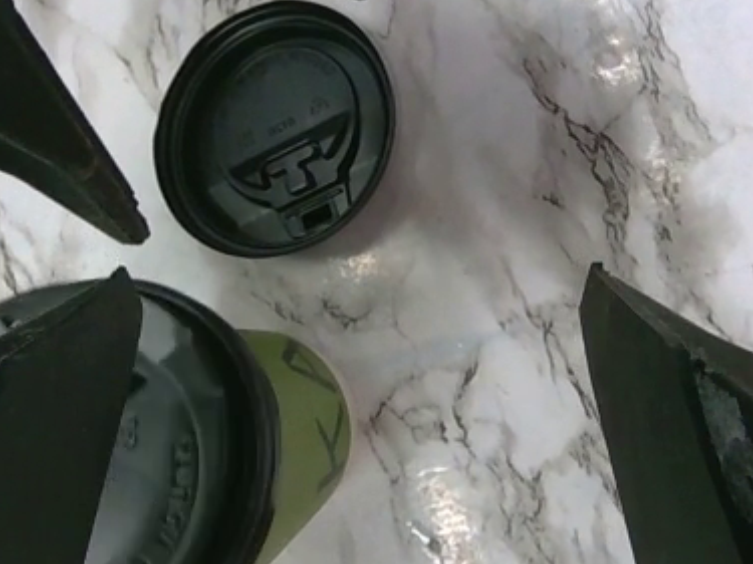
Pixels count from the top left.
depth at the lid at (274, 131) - 11.2 inches
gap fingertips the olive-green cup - 1.7 inches
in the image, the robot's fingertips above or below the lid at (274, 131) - below
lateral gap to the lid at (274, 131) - left 1.4 inches
